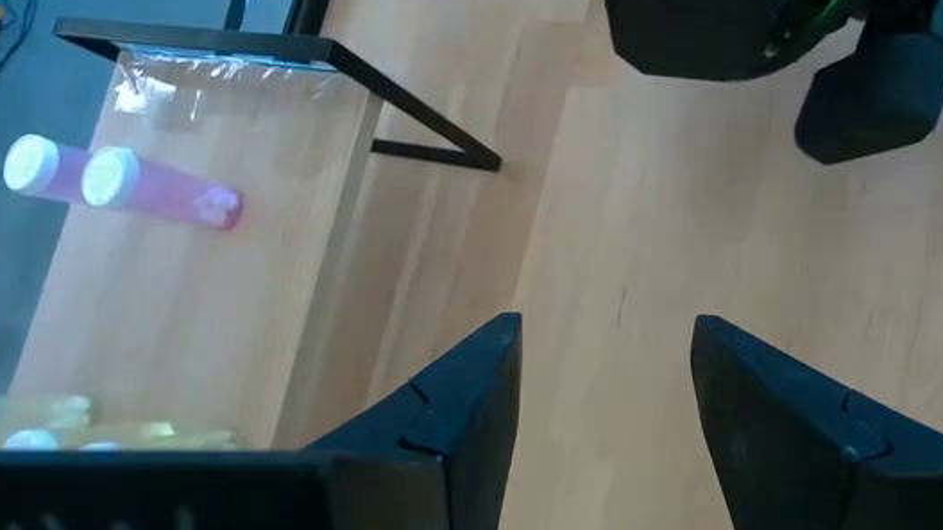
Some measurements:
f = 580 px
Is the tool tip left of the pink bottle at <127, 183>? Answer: Nope.
